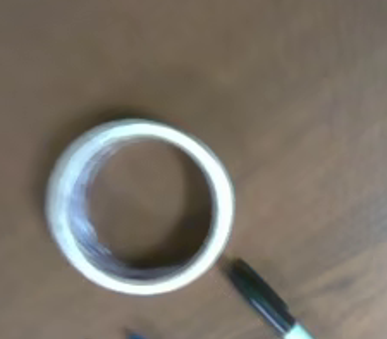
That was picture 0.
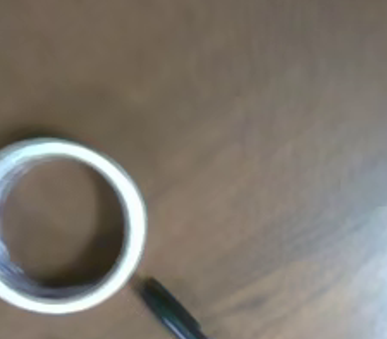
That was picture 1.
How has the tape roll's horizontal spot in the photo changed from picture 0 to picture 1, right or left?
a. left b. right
a
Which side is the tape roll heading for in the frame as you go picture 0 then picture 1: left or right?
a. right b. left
b
